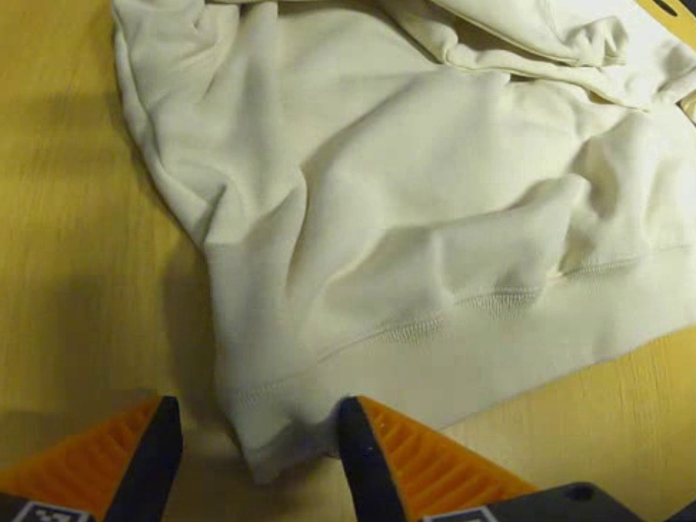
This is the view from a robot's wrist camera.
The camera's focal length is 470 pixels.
For the garment near (442, 180) versus the surface at (76, 323), closer to the camera is the surface at (76, 323).
The estimated depth of the surface at (623, 399) from the camera is 19 cm.
Measured from the camera, the farther of the surface at (433, 281) and the surface at (295, 29) is the surface at (295, 29).
With the surface at (395, 495) set to zero depth, the surface at (225, 136) sits at 9 cm.
The z-distance from the camera to the surface at (580, 208) is 20 cm.
Measured point to point, the garment near (442, 180) and the surface at (623, 399) are 16 cm apart.
